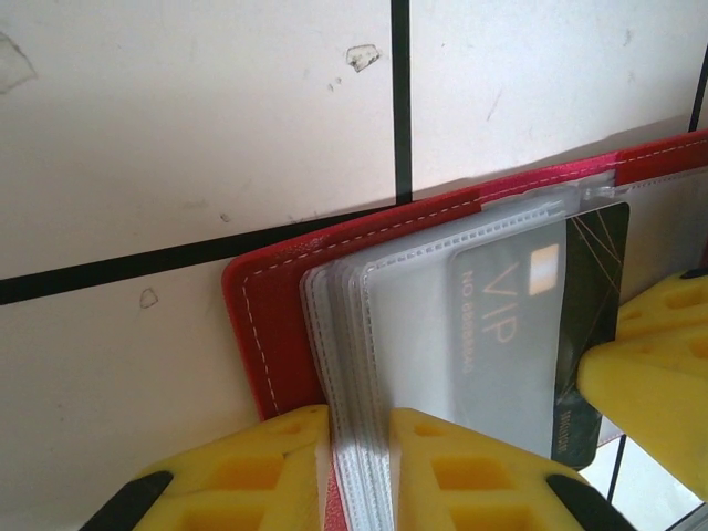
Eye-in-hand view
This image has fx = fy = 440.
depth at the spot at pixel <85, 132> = 6.3 cm.
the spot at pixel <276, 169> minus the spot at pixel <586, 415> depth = -5.1 cm.
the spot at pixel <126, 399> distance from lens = 7.9 cm.
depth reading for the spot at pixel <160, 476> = 6.3 cm.
